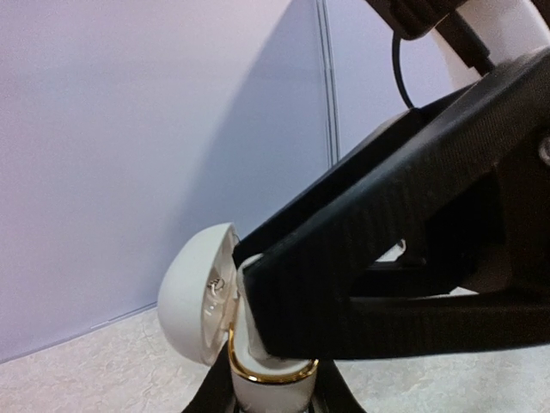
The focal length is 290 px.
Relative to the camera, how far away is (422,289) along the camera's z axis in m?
0.082

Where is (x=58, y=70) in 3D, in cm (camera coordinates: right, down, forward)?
(-40.2, -24.5, 40.9)

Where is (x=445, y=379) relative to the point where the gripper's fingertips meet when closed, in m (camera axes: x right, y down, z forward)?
(0.247, 0.200, 0.223)

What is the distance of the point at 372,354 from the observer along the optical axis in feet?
0.142

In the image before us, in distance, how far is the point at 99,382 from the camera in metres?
0.355

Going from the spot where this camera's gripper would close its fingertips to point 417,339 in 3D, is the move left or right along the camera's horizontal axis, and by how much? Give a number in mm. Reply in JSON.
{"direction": "right", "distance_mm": 25}

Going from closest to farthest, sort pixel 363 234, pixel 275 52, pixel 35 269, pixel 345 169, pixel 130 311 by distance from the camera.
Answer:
pixel 363 234 < pixel 345 169 < pixel 35 269 < pixel 130 311 < pixel 275 52

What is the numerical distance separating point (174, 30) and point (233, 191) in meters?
0.411

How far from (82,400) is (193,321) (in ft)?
1.509

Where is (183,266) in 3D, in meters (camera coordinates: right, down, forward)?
(-0.023, 0.017, 0.073)

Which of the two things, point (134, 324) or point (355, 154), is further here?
point (134, 324)

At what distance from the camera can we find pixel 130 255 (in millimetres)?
563

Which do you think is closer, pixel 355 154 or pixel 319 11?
pixel 355 154

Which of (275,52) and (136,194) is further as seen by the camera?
(275,52)

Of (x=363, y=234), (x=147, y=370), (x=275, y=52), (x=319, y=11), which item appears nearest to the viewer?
(x=363, y=234)

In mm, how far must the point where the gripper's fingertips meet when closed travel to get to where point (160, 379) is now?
400

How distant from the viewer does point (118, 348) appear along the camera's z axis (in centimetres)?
44.1

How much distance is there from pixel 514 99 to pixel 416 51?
825 mm

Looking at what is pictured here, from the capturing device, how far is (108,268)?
0.533 meters

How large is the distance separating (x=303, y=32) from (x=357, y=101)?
0.280 meters

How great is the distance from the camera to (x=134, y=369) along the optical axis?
0.393 metres

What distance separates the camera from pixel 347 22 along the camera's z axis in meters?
0.800

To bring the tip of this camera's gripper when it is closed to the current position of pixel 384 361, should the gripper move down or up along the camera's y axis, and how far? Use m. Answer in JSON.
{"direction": "down", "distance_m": 0.189}

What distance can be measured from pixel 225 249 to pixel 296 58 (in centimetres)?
85.6

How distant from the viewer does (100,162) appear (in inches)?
19.63

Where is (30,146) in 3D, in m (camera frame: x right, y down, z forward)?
(-0.440, -0.101, 0.400)

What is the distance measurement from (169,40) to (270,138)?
36.9 cm
